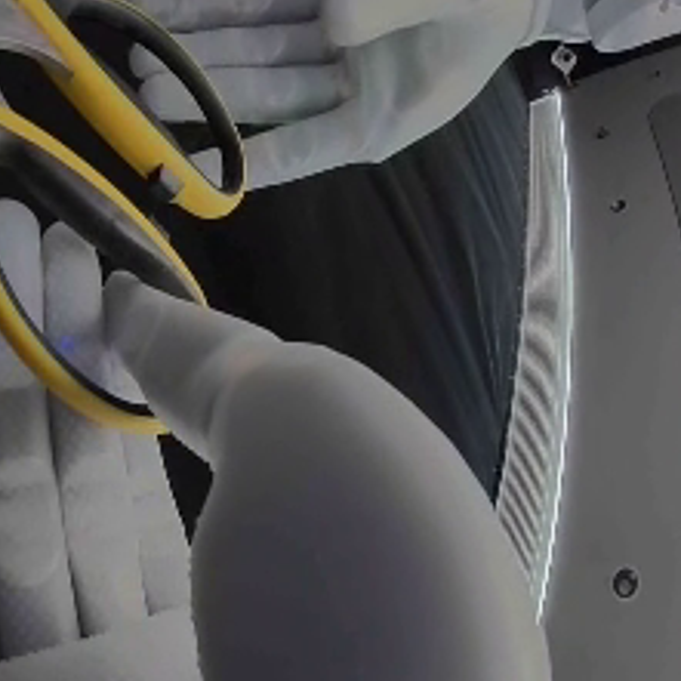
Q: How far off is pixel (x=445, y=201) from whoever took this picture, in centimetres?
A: The depth is 138.9 centimetres.
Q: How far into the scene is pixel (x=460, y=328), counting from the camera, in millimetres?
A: 1384 millimetres or so.
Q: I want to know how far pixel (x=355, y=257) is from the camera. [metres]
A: Looks like 0.964 metres.
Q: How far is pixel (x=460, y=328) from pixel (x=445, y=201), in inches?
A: Best guess: 13.2 inches.
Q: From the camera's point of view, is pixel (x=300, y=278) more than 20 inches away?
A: yes
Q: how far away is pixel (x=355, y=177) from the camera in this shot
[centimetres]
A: I'd estimate 100.1 centimetres.
